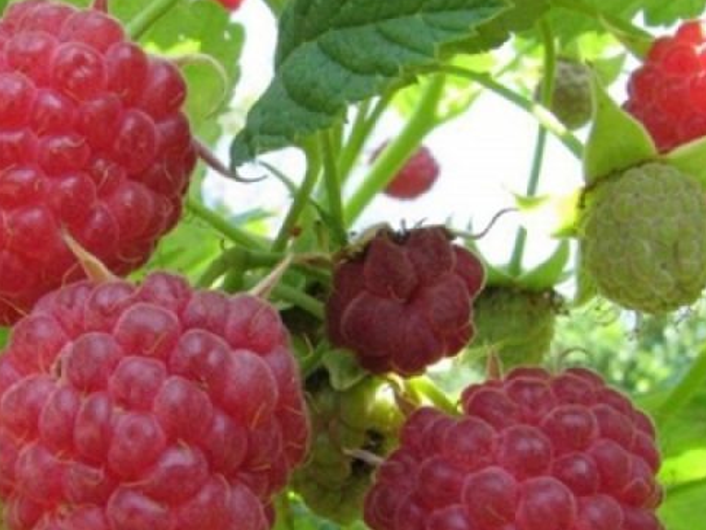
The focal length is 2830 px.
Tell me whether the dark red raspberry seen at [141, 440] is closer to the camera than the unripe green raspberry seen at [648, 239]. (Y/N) Y
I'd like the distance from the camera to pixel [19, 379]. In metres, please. 0.201
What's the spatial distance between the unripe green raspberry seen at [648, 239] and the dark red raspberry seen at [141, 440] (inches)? 2.3
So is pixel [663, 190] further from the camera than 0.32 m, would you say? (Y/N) N
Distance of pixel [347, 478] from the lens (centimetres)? 23.4
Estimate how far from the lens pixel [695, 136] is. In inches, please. 9.9
